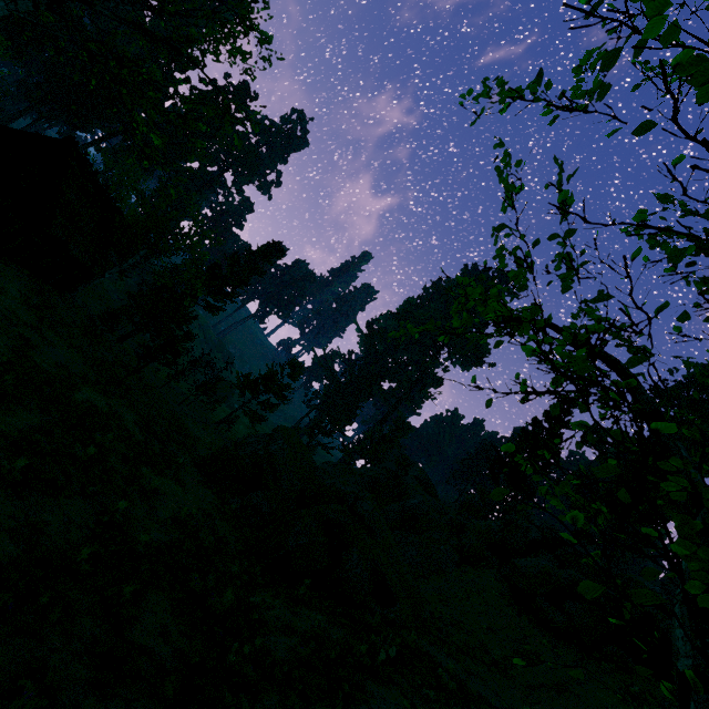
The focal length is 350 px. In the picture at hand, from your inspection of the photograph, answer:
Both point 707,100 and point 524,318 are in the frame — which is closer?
point 707,100

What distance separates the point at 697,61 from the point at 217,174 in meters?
87.4

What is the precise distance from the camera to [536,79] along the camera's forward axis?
316 cm

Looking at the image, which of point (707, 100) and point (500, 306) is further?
point (500, 306)

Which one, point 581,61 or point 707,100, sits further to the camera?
point 581,61

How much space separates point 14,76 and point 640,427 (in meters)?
122

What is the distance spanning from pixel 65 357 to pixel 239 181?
68.6m

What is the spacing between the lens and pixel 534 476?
4.44 meters

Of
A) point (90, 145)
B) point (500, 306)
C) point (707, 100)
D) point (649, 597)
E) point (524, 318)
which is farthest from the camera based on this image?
point (90, 145)

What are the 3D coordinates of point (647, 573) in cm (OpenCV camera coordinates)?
(143, 107, 174)

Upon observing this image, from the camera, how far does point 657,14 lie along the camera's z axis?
1.85 m

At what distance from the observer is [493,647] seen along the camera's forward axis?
46.0ft

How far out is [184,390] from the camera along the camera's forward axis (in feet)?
178

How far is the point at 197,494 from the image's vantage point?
608 inches

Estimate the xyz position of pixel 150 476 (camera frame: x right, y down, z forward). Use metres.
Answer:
(-7.35, 4.40, 12.75)

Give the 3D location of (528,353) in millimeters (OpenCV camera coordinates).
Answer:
(1460, -5, 2967)

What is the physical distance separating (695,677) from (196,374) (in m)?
77.6

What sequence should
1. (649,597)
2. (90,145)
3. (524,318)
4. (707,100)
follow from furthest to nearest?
(90,145)
(524,318)
(707,100)
(649,597)

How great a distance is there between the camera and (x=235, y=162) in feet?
245

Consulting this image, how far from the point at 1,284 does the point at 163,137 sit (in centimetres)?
1155

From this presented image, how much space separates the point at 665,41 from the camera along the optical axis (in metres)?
1.95

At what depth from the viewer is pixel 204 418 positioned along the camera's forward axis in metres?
51.0

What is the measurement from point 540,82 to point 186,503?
15.3 metres
